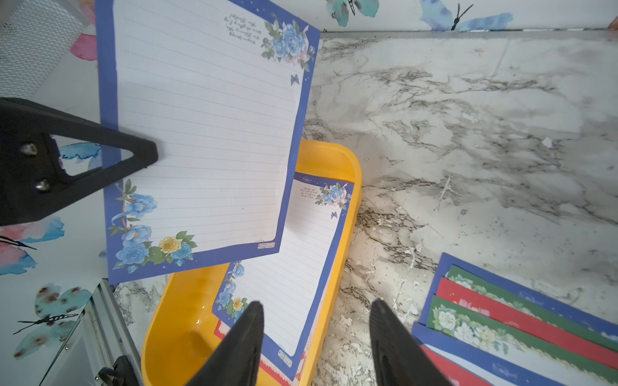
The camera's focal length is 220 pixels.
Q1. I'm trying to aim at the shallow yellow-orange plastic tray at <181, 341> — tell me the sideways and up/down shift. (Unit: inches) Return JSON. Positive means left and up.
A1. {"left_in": 7.9, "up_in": -9.9}

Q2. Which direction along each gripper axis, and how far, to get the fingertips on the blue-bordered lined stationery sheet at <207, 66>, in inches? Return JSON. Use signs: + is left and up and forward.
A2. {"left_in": 2.9, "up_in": 3.7, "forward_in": 4.3}

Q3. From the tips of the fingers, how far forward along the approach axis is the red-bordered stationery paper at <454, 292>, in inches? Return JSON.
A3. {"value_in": 4.1}

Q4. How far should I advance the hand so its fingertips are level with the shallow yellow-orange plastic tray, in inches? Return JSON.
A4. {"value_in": 5.4}

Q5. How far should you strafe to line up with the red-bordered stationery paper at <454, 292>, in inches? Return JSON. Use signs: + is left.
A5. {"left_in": -6.1}

